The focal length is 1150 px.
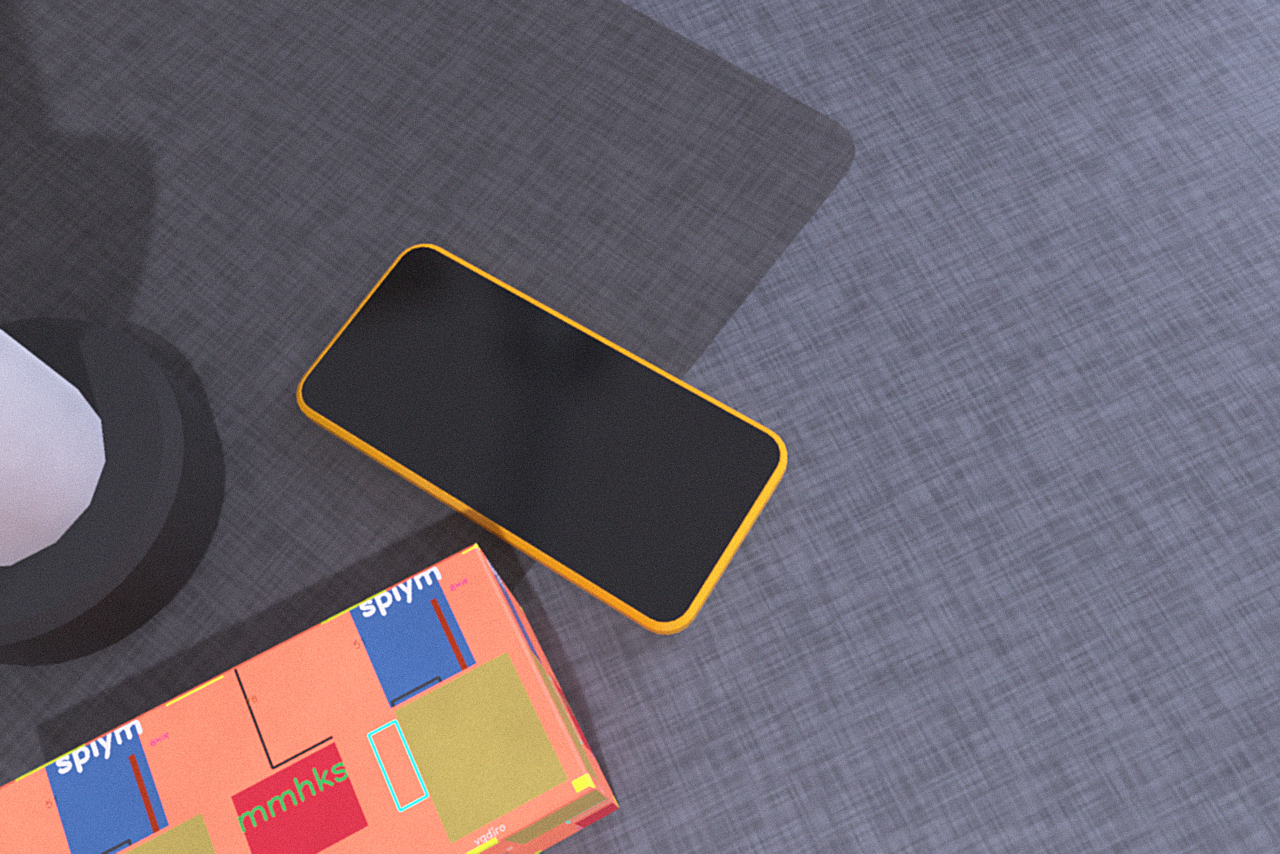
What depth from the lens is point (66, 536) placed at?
0.310 m

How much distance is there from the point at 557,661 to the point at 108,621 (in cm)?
12.4

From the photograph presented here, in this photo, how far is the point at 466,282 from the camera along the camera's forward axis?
0.362m

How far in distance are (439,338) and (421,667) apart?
0.423ft

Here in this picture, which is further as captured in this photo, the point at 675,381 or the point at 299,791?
the point at 675,381

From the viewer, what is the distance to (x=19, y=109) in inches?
16.12

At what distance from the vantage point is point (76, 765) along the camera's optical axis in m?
0.253

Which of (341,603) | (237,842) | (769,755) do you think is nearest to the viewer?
(237,842)

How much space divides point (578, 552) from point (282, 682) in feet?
0.316

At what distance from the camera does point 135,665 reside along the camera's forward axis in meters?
0.331

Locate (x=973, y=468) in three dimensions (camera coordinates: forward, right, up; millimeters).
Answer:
(338, 98, -12)

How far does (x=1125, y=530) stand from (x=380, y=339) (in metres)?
0.228

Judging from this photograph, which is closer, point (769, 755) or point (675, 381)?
point (769, 755)

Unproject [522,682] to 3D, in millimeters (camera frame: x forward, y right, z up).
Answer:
(253, -26, -56)

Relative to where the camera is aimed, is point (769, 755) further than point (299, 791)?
Yes

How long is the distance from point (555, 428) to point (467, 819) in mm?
129

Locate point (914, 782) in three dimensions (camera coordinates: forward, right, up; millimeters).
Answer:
(306, 73, -95)

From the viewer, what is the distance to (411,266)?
36.6 cm

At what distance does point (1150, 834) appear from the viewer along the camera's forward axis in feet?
0.977

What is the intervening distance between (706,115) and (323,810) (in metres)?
0.254

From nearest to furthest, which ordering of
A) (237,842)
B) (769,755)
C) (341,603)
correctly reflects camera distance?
1. (237,842)
2. (769,755)
3. (341,603)

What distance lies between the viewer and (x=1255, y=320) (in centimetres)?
35.0

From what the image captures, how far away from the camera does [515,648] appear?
10.09 inches
